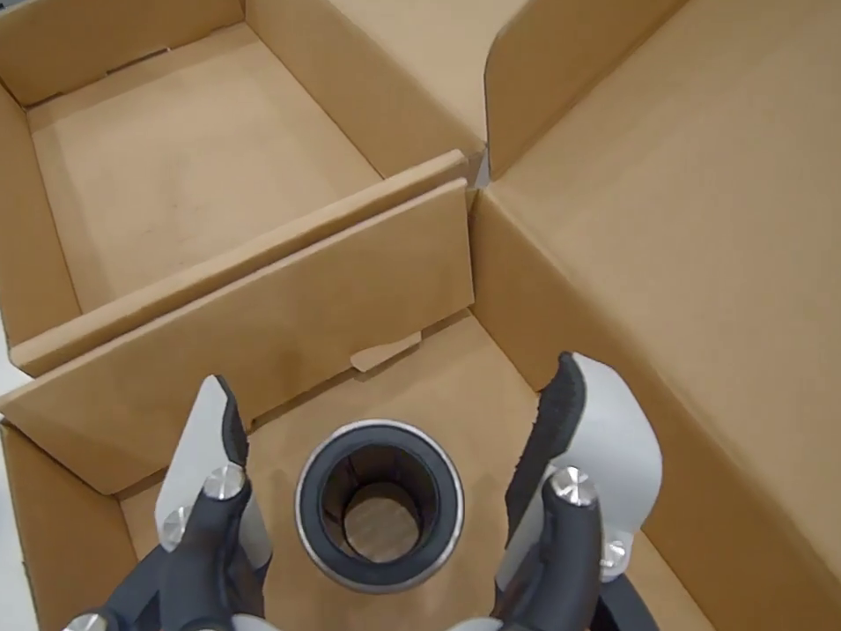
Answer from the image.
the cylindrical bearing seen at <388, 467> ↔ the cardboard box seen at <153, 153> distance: 28 cm
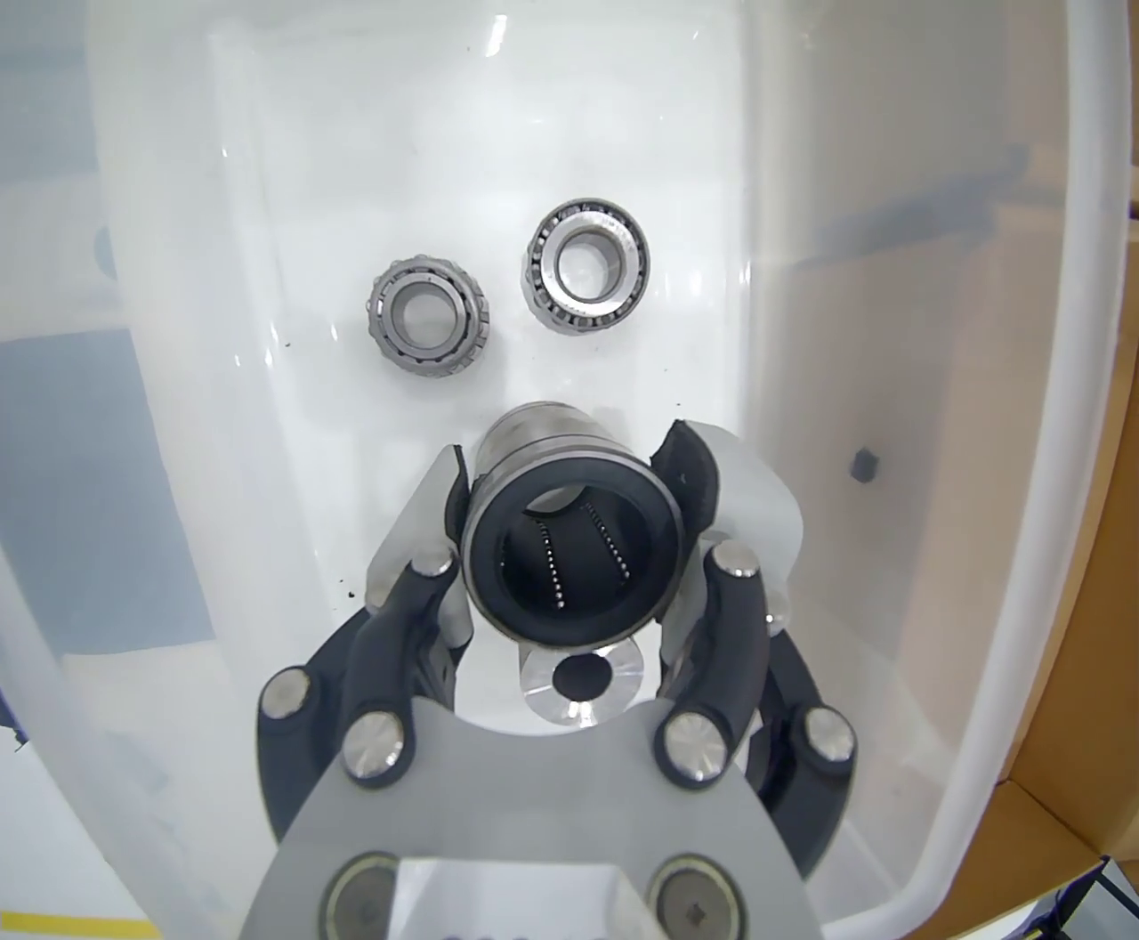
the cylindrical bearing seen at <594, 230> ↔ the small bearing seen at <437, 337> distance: 6 cm
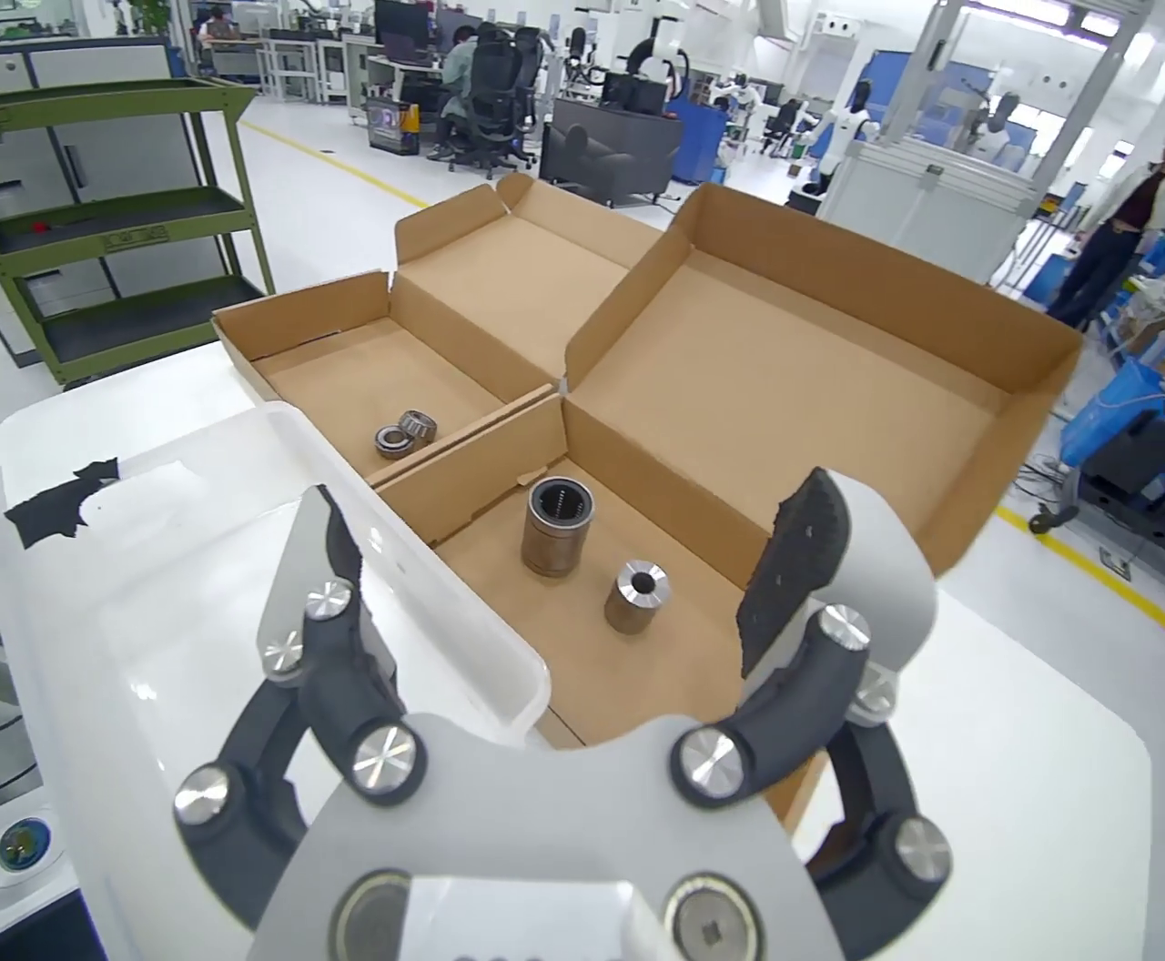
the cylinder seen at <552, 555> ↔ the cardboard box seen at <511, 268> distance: 40 cm
